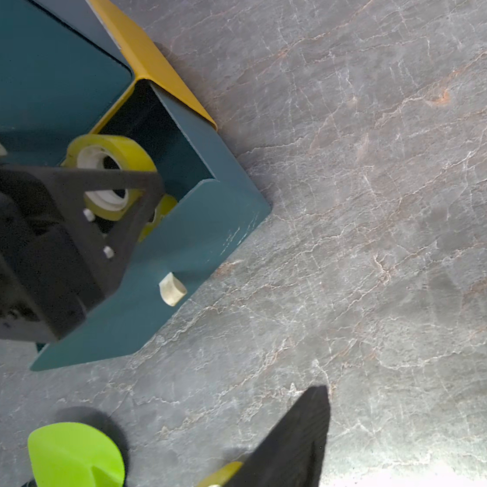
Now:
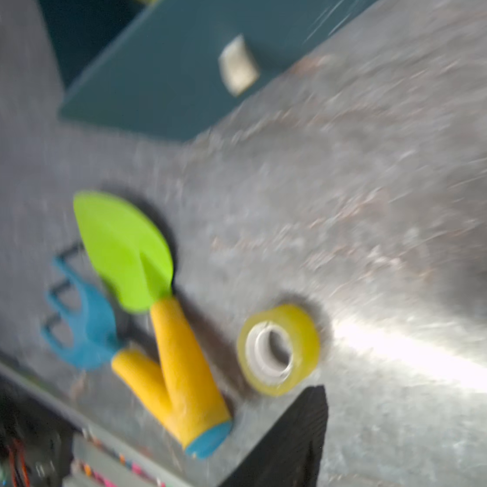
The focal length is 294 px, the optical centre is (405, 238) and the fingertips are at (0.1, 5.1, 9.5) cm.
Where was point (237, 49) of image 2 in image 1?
[169, 280]
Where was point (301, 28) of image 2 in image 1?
[215, 249]
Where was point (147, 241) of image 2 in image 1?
[98, 453]
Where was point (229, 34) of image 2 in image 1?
[163, 273]
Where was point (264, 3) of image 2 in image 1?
[185, 249]
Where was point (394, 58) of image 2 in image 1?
[281, 249]
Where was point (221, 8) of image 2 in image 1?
[158, 259]
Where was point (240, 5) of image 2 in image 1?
[172, 252]
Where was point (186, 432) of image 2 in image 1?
out of view
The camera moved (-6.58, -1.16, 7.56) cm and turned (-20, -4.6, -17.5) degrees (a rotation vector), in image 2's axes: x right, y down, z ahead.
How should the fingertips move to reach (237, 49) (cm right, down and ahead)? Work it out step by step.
In image 1: (169, 280)
Lens distortion: small, but non-square pixels can throw off triangulation
Depth by eye: about 15.4 cm
Right of the camera: about -8.9 cm
Down from the camera: about -9.2 cm
From the fingertips = (right, down, depth) - fingertips = (-8.9, -9.2, 15.4) - (0.1, 5.1, 9.5) = (-9.0, -14.3, 5.9) cm
Between the fingers? no
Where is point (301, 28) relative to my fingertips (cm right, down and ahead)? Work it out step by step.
In image 1: (215, 249)
Lens distortion: small, but non-square pixels can throw off triangulation
Depth by eye: about 16.6 cm
Right of the camera: about -5.9 cm
Down from the camera: about -11.1 cm
From the fingertips = (right, down, depth) - fingertips = (-5.9, -11.1, 16.6) - (0.1, 5.1, 9.5) = (-6.0, -16.2, 7.1) cm
Between the fingers? no
